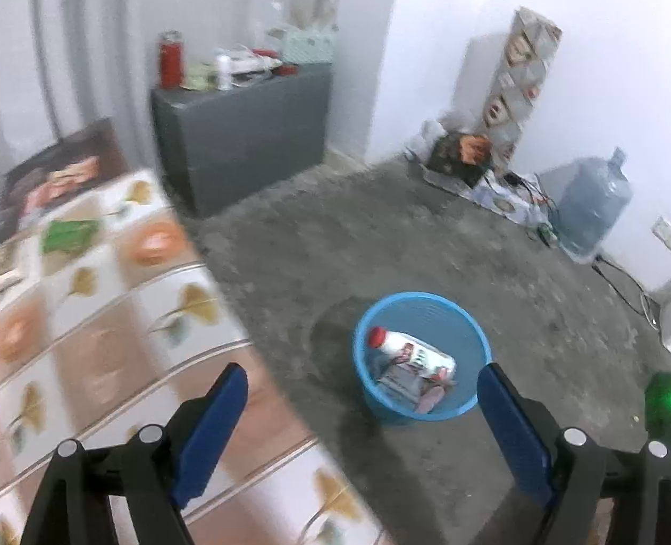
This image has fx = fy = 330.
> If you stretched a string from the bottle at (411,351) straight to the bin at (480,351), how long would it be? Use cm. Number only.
13.2
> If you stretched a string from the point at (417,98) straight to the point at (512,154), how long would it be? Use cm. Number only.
47.0
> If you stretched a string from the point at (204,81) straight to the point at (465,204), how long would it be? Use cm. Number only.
102.2
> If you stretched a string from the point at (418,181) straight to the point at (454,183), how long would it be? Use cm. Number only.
14.7
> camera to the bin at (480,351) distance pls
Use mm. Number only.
555
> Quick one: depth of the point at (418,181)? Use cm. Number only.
125.1
